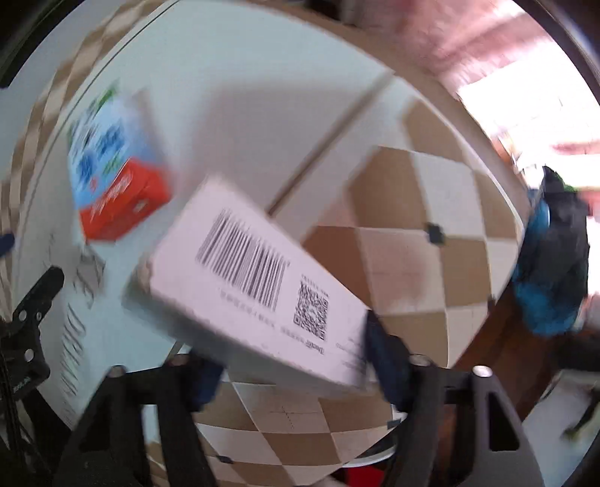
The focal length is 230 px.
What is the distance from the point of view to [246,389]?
13.2 centimetres

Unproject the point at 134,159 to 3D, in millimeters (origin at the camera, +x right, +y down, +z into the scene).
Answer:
(-85, -50, 91)

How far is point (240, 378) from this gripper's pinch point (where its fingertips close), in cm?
5.8

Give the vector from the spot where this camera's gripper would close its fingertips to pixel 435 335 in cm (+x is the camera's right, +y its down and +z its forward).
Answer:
(9.4, 1.9, 0.5)

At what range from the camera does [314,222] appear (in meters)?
0.124

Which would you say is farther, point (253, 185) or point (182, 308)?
point (253, 185)

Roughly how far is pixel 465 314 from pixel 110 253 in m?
0.255

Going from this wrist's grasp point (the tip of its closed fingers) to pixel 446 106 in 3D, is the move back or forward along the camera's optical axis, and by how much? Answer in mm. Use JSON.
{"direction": "forward", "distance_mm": 394}

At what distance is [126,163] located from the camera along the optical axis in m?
0.086

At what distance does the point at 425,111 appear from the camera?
12.0cm

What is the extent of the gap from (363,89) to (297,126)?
0.178 ft

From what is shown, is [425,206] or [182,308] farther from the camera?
[425,206]

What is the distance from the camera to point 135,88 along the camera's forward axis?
0.109m

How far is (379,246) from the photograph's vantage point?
0.416 feet

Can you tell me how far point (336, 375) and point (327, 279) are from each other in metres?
0.038

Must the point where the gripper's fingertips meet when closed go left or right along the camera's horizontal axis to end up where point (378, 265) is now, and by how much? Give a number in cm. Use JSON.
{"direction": "right", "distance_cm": 4.5}

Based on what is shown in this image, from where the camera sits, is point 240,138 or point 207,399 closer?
point 207,399

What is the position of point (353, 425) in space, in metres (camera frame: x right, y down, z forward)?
(0.043, 0.130, 0.138)

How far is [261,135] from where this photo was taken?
0.119 m

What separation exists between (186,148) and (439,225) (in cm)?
16.4

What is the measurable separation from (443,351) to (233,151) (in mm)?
195

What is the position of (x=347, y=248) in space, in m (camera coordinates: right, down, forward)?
(0.027, -0.004, 0.126)

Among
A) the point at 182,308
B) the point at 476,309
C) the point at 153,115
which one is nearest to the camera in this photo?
the point at 182,308

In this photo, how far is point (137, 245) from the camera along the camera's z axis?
12.1cm

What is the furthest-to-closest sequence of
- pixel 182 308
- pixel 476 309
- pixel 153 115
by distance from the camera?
pixel 476 309 → pixel 153 115 → pixel 182 308

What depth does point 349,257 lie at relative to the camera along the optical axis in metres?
0.127

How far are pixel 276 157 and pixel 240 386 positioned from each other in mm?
143
